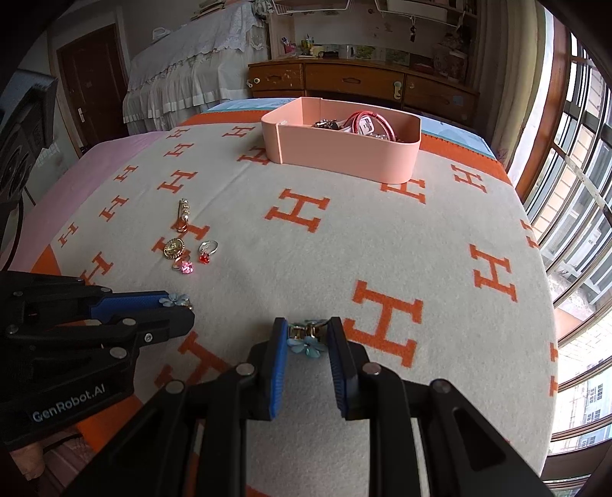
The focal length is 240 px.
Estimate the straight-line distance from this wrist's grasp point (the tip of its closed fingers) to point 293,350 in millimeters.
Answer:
16

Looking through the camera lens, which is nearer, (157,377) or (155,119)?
(157,377)

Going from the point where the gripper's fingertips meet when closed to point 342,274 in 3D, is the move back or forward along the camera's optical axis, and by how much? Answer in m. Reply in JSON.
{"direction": "forward", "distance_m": 0.022}

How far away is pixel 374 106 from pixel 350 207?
0.595 ft

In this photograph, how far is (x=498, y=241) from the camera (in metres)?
0.162

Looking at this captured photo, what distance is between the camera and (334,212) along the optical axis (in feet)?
0.617

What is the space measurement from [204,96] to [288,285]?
1.509 metres

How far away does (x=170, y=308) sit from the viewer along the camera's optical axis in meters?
0.116

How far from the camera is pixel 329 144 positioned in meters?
0.203

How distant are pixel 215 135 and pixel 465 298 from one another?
40.3cm

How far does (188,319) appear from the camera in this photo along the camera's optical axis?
0.126 meters

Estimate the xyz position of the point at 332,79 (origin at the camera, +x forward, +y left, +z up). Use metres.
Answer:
(0.860, -0.121, 0.882)

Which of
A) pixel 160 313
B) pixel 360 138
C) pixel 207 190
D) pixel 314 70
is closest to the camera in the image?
pixel 160 313

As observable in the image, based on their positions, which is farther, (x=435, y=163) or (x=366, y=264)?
(x=435, y=163)

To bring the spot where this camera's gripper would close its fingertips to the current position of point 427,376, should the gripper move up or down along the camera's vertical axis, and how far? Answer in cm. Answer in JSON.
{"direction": "down", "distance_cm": 2.7}

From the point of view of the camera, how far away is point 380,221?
0.180m

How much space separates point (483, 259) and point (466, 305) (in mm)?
53

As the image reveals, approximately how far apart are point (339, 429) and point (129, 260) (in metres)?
0.213

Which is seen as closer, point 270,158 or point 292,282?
point 292,282

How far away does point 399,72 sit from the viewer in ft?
2.301

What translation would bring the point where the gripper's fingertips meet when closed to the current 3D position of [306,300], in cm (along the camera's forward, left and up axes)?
(1.2, 0.1, 1.4)

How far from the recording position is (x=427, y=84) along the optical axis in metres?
0.684

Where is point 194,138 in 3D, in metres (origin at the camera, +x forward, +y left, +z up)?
(0.335, 0.198, 0.221)

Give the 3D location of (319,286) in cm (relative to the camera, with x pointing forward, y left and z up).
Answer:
(14.7, -0.8, -1.5)

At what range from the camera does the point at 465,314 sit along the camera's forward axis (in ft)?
0.415

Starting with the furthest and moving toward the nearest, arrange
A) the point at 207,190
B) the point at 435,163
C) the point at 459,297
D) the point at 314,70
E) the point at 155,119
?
1. the point at 155,119
2. the point at 314,70
3. the point at 435,163
4. the point at 207,190
5. the point at 459,297

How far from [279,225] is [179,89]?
1.651 m
